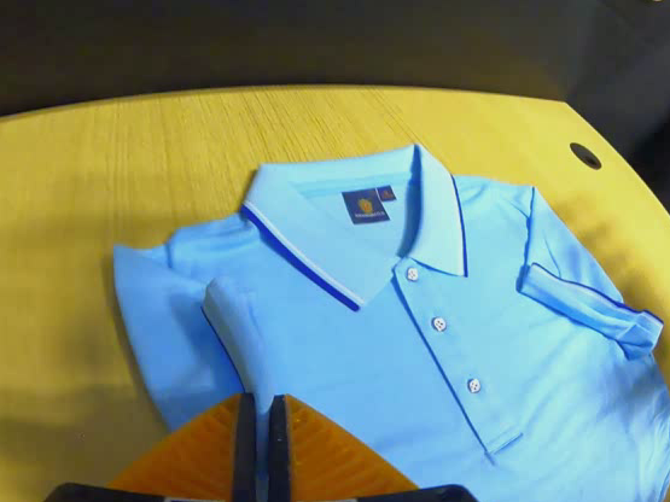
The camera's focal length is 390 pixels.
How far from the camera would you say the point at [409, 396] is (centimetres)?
20.1 cm.
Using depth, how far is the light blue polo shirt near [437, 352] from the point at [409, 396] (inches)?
1.4 in.
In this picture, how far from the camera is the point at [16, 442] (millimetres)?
125 mm.
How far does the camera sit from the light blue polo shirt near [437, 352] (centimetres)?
22.2 cm.
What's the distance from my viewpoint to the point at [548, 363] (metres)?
0.234 m.
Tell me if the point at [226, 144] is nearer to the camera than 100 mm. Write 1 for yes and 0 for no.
0
